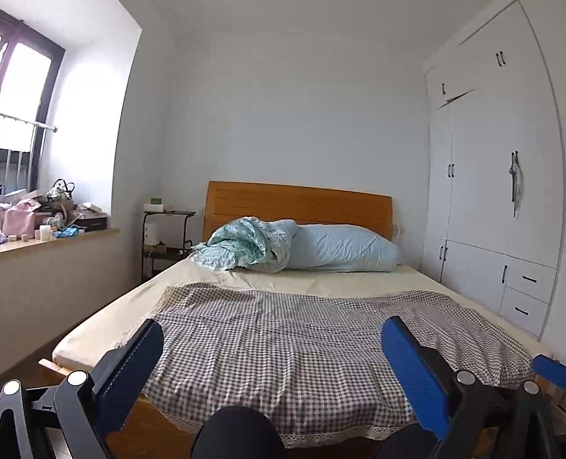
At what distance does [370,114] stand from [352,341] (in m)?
2.320

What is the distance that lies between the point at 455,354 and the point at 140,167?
7.992ft

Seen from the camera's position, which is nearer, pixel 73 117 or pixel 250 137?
pixel 73 117

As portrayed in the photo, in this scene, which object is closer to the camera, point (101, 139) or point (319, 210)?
point (101, 139)

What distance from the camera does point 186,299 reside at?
0.983m

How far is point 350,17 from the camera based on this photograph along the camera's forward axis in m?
2.000

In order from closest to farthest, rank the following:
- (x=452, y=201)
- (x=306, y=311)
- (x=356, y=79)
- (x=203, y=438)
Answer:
(x=203, y=438) → (x=306, y=311) → (x=452, y=201) → (x=356, y=79)

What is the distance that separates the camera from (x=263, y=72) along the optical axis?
7.865 feet

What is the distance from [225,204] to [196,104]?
3.499ft

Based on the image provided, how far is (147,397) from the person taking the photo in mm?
452

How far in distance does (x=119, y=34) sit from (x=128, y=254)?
6.499 ft

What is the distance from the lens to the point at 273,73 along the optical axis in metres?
2.400

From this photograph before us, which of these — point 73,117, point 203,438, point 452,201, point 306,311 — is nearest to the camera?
point 203,438

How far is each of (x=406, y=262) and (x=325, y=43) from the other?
2.439 meters

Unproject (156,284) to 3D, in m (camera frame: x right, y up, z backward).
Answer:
(-0.597, -0.257, -1.179)

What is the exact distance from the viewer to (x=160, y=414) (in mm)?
444

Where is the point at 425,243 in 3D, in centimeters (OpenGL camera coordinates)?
(146.7, -12.8, -254.0)

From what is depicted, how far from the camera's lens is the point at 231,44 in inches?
93.01

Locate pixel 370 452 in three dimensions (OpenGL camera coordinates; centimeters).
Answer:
(22.1, -53.3, -47.3)

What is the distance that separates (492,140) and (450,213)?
31.86 inches

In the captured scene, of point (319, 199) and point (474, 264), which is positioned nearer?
point (474, 264)

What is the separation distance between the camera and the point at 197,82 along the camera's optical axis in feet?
7.802

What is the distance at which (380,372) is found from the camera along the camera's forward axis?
61.7 cm
